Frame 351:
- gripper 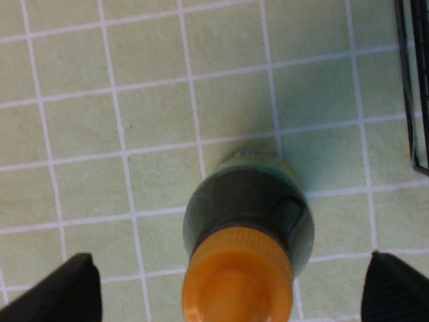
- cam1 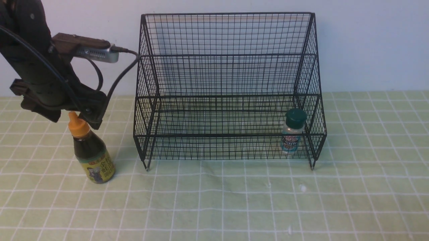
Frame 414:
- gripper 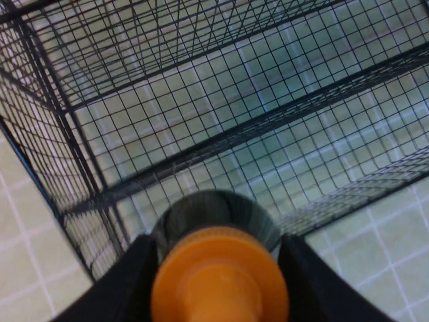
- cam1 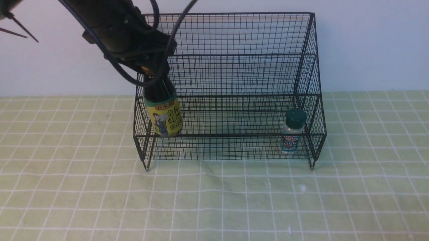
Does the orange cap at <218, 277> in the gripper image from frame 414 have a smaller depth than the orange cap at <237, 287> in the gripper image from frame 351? Yep
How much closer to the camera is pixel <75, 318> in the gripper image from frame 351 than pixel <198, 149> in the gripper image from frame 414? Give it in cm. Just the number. 12.9
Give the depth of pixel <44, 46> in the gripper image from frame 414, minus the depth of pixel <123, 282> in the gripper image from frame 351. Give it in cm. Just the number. 7.2
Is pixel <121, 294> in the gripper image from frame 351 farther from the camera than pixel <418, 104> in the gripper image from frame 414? Nope
